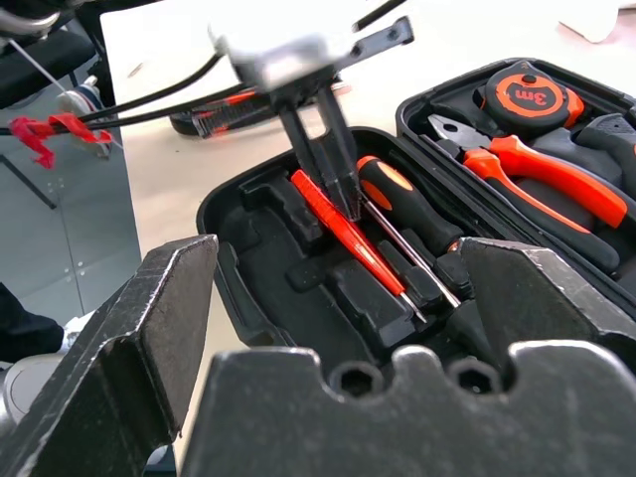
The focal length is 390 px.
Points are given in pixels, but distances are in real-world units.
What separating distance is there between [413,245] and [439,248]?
14mm

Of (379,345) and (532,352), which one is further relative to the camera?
(379,345)

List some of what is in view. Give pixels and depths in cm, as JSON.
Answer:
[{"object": "tape measure", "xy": [522, 94], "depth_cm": 25.4}, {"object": "black-and-orange screwdriver", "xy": [413, 214], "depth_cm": 22.3}]

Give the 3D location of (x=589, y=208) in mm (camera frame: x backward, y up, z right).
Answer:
(-205, 15, 146)

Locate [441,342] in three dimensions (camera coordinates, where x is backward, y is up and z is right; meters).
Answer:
(-0.190, -0.051, 0.063)

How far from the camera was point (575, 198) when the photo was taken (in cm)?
21.0

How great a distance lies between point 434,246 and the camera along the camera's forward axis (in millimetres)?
215

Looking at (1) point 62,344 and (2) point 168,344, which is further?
(1) point 62,344

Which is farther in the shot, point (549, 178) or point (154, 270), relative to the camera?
point (549, 178)

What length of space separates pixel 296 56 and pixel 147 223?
16.6 centimetres

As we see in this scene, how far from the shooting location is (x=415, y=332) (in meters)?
0.189

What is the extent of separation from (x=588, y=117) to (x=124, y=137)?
35.2 cm

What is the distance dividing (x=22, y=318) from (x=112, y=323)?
2.940ft

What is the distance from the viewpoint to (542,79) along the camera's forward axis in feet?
0.859

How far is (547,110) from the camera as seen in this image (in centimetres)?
24.4

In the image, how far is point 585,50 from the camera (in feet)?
1.073

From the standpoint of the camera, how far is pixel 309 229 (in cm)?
22.7

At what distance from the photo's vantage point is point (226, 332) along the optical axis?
0.213 metres
